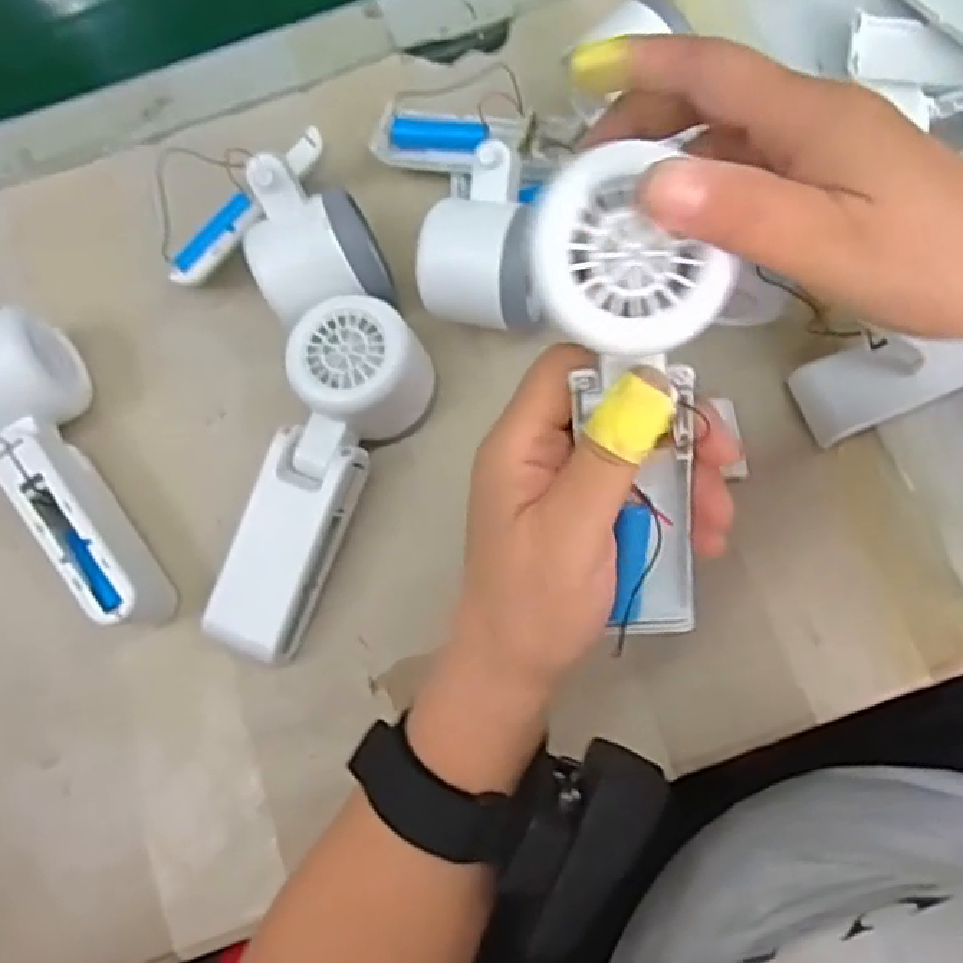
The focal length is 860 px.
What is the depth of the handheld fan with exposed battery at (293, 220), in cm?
41.8
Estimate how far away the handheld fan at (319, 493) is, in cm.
39.9
